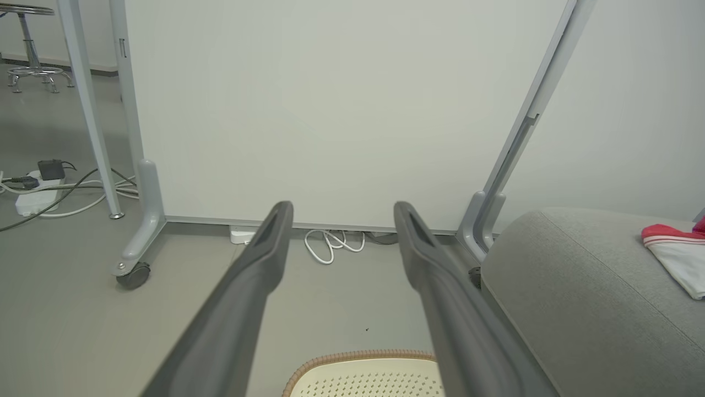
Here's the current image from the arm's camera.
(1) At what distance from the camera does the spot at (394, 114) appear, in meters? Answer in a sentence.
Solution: The distance between the lens and the spot at (394, 114) is 0.692 meters.
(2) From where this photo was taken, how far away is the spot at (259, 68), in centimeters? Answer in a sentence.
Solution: The estimated depth of the spot at (259, 68) from the camera is 59.2 centimeters.
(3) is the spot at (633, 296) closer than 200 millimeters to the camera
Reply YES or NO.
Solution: NO.
